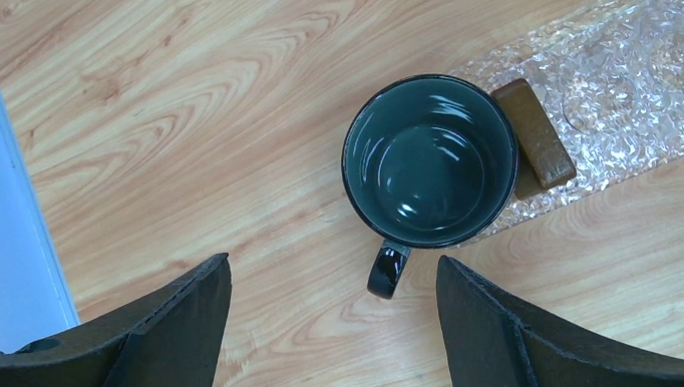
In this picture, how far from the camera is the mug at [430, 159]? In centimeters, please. That's 30.6 centimeters.
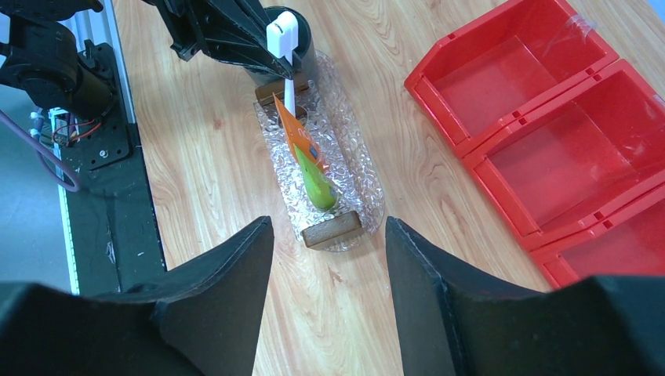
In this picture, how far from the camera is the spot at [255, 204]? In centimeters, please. That's 43.7 centimeters.
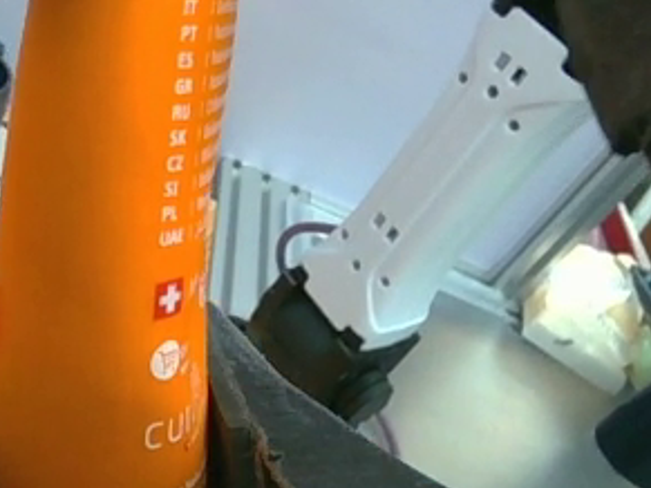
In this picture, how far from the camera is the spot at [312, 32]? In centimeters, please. That's 82.2 centimeters.
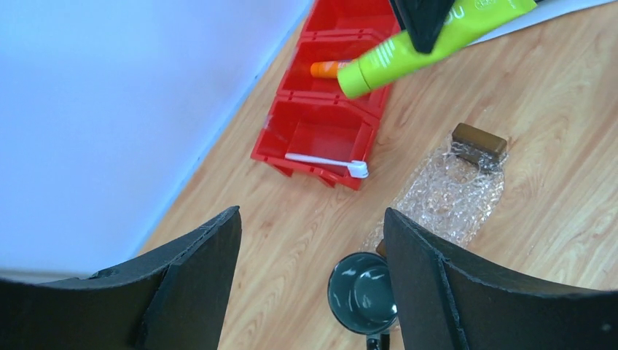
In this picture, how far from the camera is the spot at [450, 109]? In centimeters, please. That's 48.3 centimeters.
